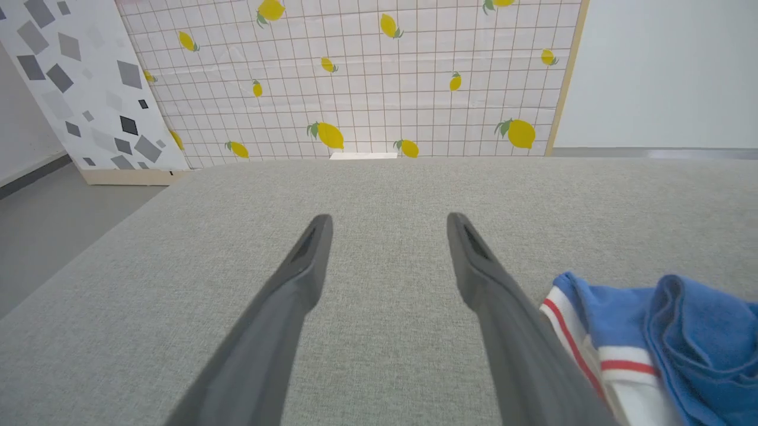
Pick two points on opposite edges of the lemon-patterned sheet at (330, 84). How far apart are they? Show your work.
Actual size ≈ 126.4 cm
Edge pixels: (150, 84), (562, 84)
Apparent size = 562 − 150 = 412 px
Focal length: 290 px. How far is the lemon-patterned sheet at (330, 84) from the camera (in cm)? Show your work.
Distance from the camera = focal length × actual size ÷ apparent size = 290 × 126.4 ÷ 412 = 89.0 cm
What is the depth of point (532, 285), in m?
0.210
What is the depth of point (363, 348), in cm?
18.4
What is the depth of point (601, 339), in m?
0.152
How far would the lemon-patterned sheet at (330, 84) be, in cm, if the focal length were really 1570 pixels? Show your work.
Distance from the camera = focal length × actual size ÷ apparent size = 1570 × 126.4 ÷ 412 = 481.7 cm
